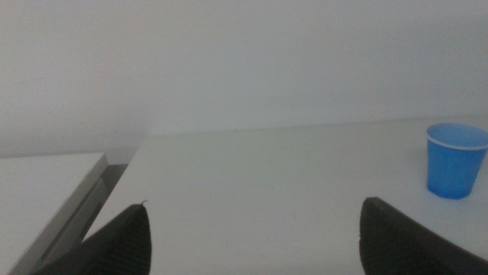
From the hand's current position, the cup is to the right.
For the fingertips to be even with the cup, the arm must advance 10.2 inches.
